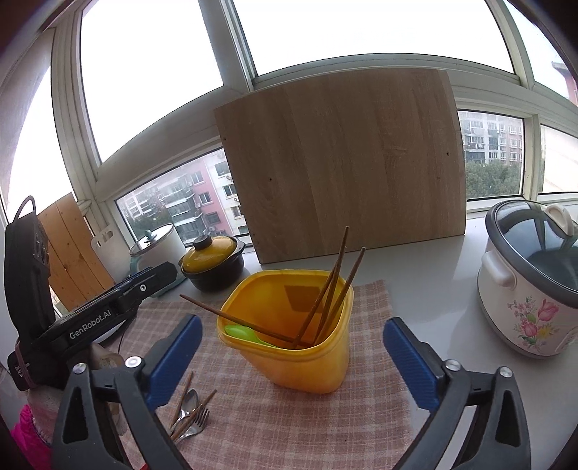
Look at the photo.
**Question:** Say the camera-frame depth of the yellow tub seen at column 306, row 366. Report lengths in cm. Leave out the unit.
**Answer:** 19.4

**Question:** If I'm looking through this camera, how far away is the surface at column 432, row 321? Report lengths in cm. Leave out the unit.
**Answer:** 30.1

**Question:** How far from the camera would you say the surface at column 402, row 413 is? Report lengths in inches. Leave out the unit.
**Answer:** 7.8

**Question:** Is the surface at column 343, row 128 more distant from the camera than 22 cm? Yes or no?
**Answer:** yes

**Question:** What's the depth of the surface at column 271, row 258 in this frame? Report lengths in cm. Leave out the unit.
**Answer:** 57.3

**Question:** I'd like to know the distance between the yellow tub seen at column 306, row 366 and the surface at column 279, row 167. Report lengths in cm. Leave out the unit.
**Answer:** 40.1

